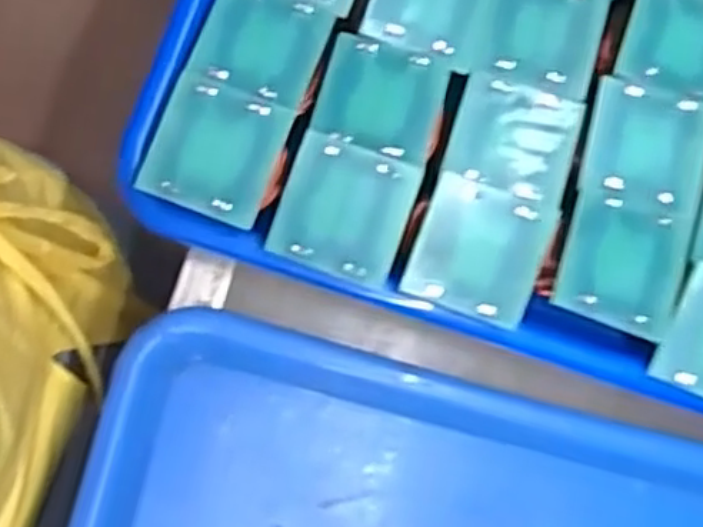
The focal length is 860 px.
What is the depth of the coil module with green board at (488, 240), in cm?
31.0
